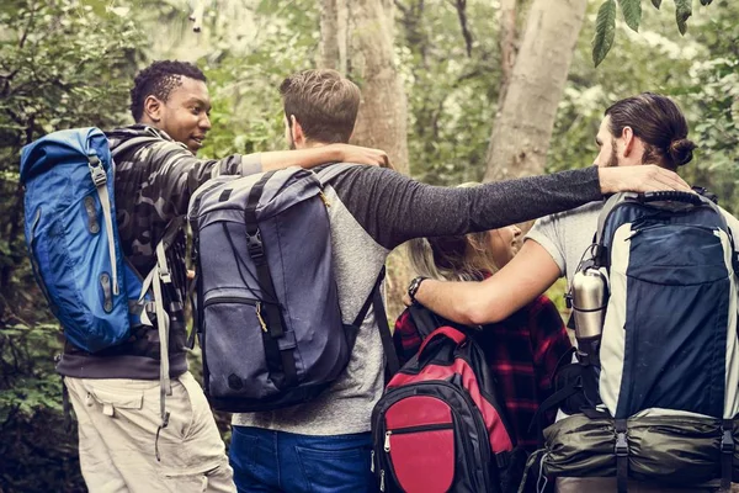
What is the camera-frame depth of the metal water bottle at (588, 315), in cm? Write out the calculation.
Opposite edges: (588, 266), (588, 364)
Physical span parallel to the image plane ≈ 26.8 cm
Apparent span = 364 - 266 = 98 px
Focal length ≈ 910 px
Distance = focal length × physical span / apparent span = 910 × 26.8 / 98 = 248.9 cm
